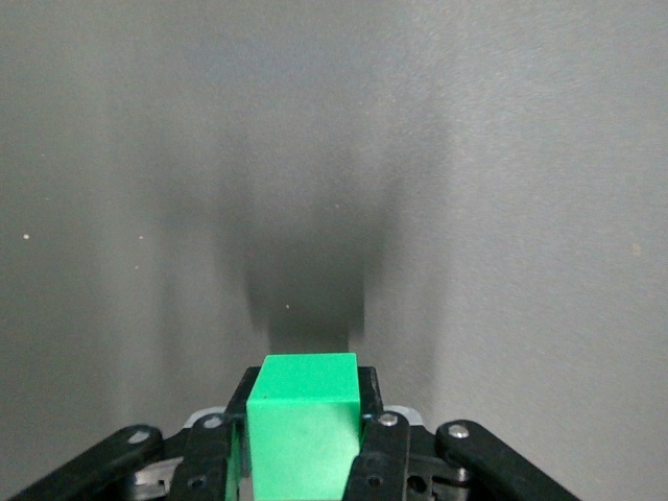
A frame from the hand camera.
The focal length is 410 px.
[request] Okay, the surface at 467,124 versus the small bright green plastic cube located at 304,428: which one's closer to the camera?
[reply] the small bright green plastic cube located at 304,428
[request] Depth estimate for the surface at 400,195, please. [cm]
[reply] approx. 16.5 centimetres
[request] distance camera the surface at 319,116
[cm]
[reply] approx. 16.2 centimetres
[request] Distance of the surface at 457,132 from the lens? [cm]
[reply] approx. 15.9 centimetres
